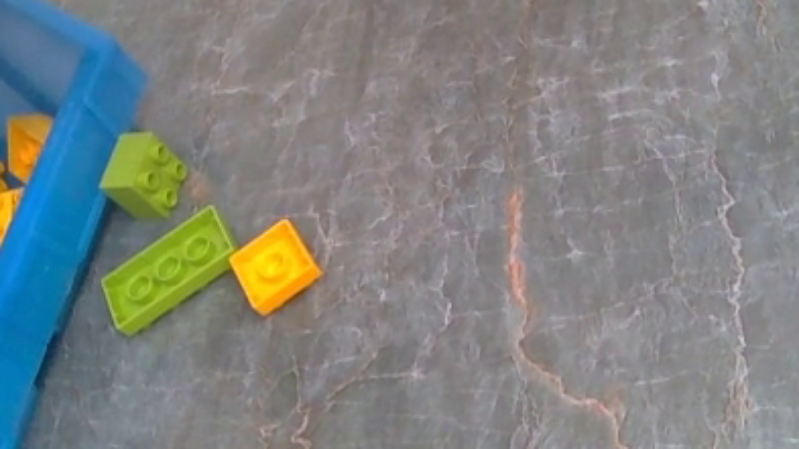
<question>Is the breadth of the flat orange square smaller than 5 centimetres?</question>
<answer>Yes.</answer>
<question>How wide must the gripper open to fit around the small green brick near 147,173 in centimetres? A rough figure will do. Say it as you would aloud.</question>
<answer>Four centimetres.</answer>
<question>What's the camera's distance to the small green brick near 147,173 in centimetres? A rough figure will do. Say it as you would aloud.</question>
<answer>Thirty-eight centimetres.</answer>
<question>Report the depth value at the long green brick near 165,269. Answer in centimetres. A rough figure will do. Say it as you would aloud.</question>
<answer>Thirty-seven centimetres.</answer>
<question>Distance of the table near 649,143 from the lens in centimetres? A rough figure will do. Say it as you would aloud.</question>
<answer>Thirty-three centimetres.</answer>
